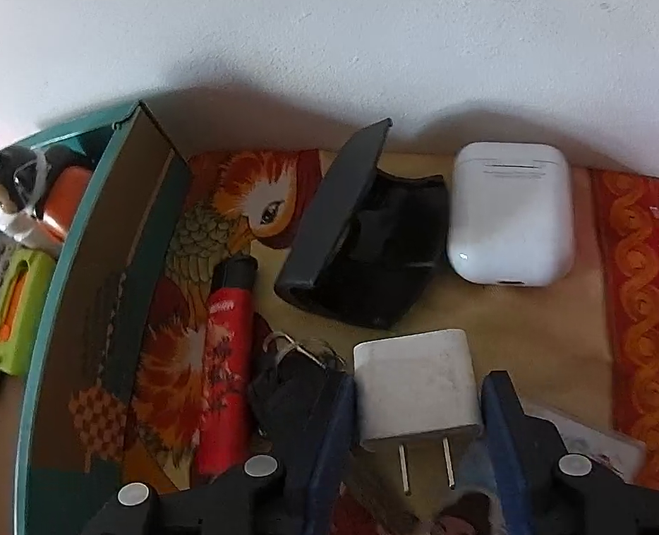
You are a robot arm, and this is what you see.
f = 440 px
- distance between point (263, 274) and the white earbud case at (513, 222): 9.9 cm
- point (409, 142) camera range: 17.5 cm
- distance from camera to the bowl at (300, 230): not in frame
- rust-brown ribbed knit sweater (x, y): no rust-brown ribbed knit sweater in this image
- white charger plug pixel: (418, 388)
